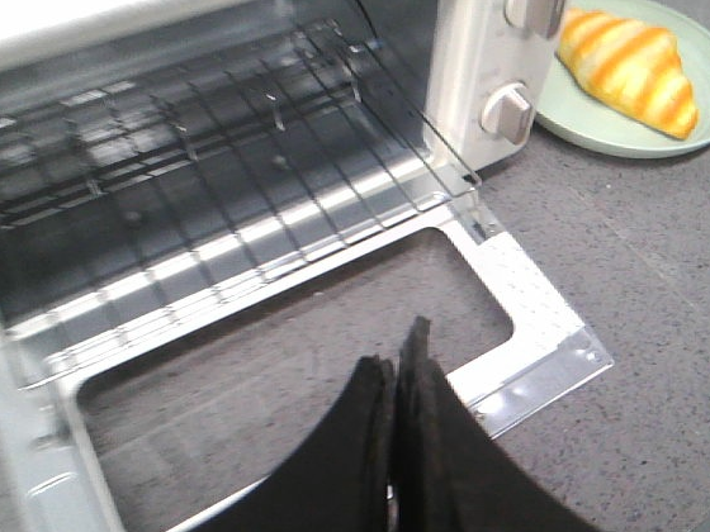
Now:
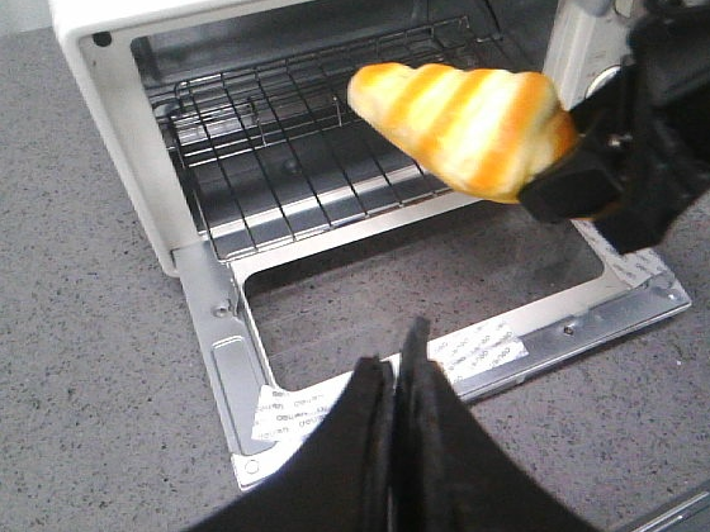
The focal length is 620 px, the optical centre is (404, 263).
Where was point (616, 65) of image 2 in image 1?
[513, 81]
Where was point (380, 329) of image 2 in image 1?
[259, 424]
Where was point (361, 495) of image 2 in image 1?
on the gripper
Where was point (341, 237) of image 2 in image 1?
[200, 317]
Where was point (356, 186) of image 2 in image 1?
[218, 247]
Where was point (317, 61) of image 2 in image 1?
[167, 79]
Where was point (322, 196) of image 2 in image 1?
[175, 264]
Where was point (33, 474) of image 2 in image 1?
out of view
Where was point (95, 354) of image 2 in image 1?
out of view
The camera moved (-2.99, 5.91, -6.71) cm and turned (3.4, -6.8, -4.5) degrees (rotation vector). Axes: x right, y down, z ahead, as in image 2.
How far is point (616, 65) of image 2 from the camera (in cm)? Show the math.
In image 1: (513, 81)
Lens distortion: small
Corrected for the turn = (513, 81) rotated by (-3.4, 6.8, 4.5) degrees = (601, 128)
Parallax in y = 128 − 65 = 63 px
Pixels from centre = 128 − 263 = -135 px
Depth = (focal length × move down − pixels from centre × move ahead) / parallax = (620 × 5.91 − (-135) × (-6.71)) / 63 = (3664.2 − 905.85) / 63 = 2758.35 / 63 = 43.8 cm
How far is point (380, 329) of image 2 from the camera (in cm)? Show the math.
In image 1: (259, 424)
Lens distortion: small
Corrected for the turn = (259, 424) rotated by (-3.4, 6.8, 4.5) degrees = (320, 451)
Parallax in y = 451 − 329 = 122 px
Pixels from centre = 451 − 263 = 188 px
Depth = (focal length × move down − pixels from centre × move ahead) / parallax = (620 × 5.91 − 188 × (-6.71)) / 122 = (3664.2 − (-1261.48)) / 122 = 4925.68 / 122 = 40.4 cm
